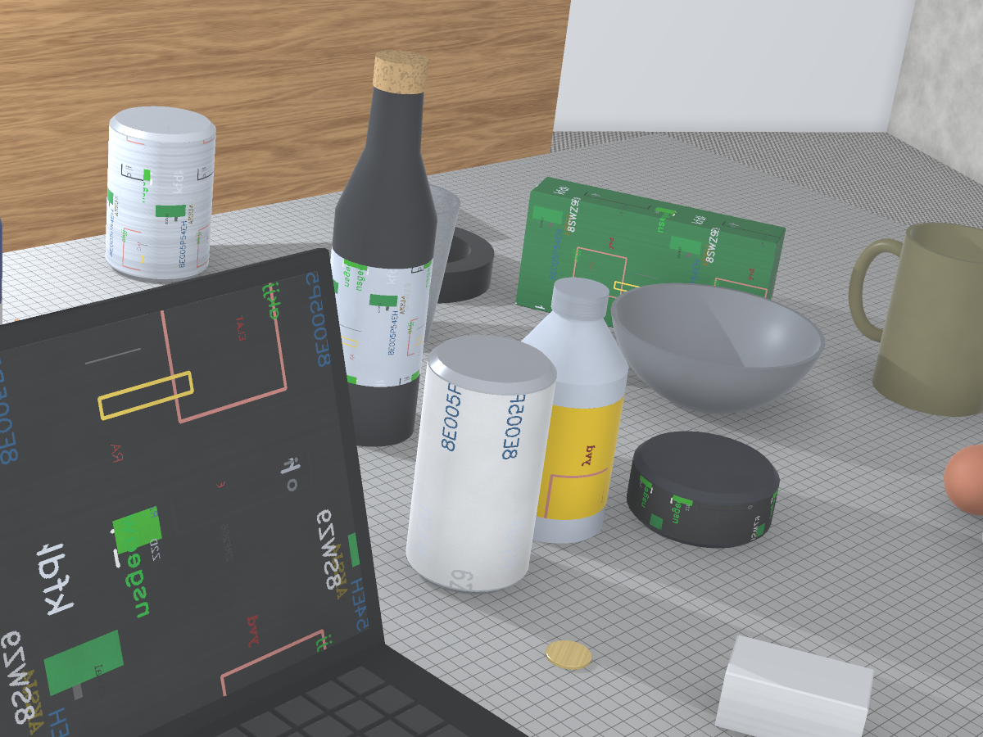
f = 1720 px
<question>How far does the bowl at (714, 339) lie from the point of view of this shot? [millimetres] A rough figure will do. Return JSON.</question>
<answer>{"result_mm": 1205}</answer>
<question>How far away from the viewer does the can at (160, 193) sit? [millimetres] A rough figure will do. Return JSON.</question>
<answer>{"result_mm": 1197}</answer>
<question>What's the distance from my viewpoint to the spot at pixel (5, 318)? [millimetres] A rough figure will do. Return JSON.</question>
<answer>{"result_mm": 1140}</answer>
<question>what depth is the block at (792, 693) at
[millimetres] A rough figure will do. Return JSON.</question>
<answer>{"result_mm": 794}</answer>
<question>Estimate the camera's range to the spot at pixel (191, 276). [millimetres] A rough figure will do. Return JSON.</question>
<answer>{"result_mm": 1237}</answer>
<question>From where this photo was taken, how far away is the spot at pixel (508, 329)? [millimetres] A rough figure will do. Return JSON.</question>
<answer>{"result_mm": 1226}</answer>
